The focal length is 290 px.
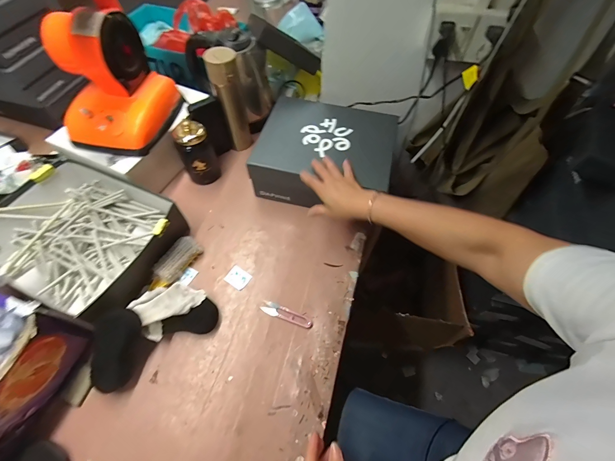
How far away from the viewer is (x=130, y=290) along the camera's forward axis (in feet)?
1.787

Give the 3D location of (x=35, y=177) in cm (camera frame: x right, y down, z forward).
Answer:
(-56.6, -11.0, 60.3)

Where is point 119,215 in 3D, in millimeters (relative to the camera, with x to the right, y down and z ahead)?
(-408, -33, 629)

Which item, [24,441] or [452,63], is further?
[452,63]

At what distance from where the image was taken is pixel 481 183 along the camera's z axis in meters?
0.710

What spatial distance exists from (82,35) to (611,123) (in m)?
1.013

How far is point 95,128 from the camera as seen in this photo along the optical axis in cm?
58.4

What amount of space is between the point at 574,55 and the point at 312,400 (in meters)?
0.829

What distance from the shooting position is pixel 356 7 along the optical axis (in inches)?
23.57

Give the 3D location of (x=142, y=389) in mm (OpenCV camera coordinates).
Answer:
(-279, 270, 491)

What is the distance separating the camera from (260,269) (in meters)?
0.614

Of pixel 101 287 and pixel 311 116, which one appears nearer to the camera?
pixel 101 287

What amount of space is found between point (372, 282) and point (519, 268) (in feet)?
3.399

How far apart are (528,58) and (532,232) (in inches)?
17.88

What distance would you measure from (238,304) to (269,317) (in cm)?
6.7

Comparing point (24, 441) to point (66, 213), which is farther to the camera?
point (66, 213)

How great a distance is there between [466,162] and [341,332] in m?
0.562

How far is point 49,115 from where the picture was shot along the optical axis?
0.766 metres

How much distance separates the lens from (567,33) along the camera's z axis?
499 mm

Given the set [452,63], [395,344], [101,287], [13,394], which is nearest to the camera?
[13,394]

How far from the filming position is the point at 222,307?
1.869 feet

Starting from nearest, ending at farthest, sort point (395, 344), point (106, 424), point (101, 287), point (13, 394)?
point (13, 394)
point (106, 424)
point (101, 287)
point (395, 344)

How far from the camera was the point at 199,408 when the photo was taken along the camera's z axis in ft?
1.577
